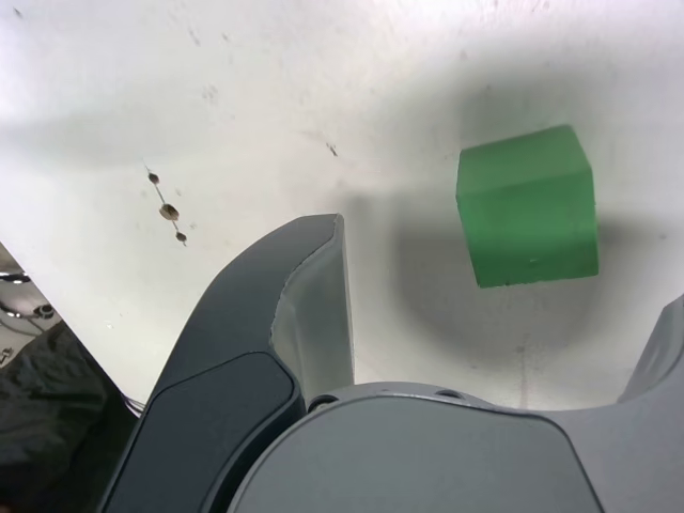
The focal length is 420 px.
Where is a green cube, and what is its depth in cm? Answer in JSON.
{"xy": [524, 187], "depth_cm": 12.9}
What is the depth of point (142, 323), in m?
0.302
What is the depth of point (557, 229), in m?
0.133
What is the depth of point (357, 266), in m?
0.217
